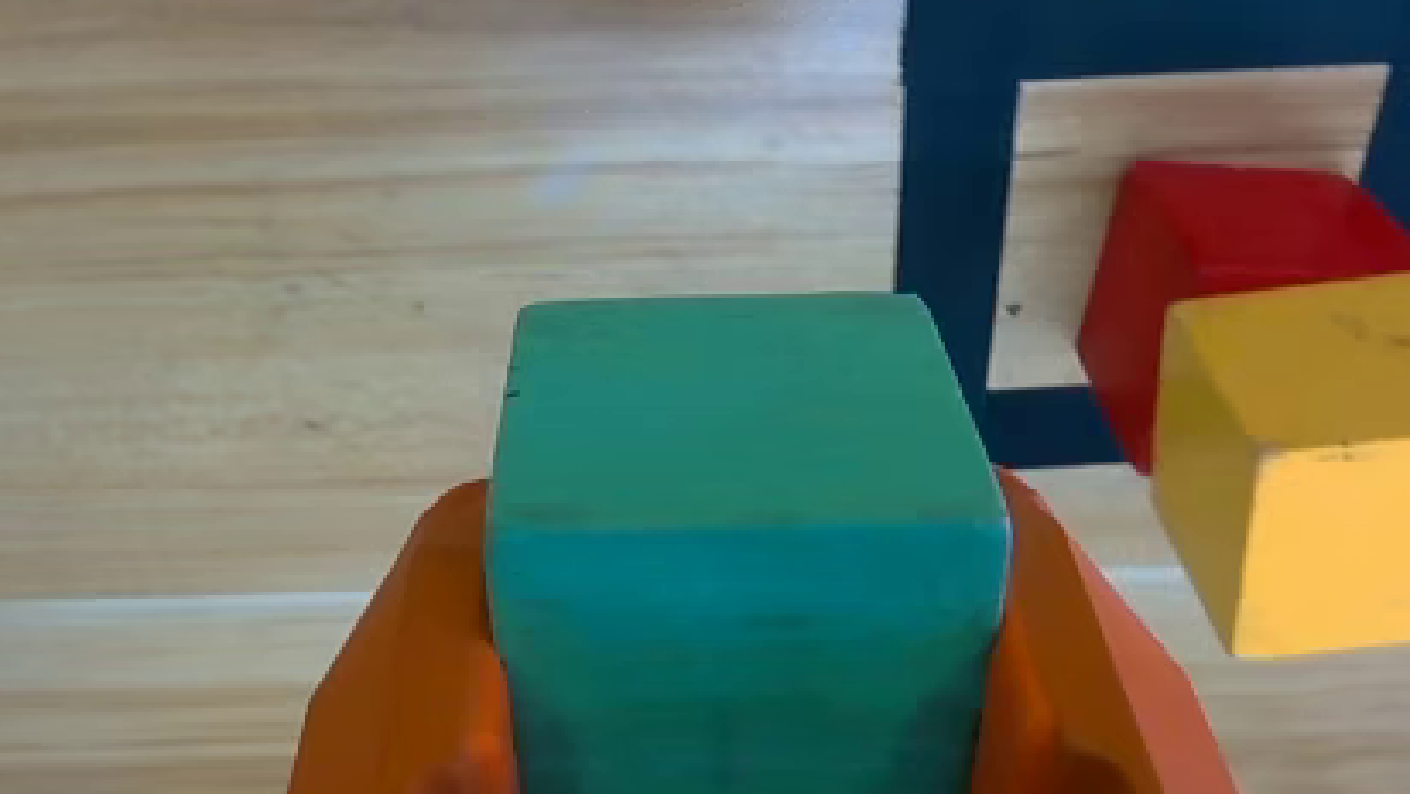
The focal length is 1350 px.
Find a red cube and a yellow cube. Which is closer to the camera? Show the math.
Red cube: at (1196, 231), depth: about 21.6 cm
Yellow cube: at (1353, 443), depth: about 17.5 cm
Comparison: 17.5 < 21.6
Answer: yellow cube
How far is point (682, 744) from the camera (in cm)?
11.3
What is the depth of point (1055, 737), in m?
0.098
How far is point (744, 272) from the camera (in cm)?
25.0
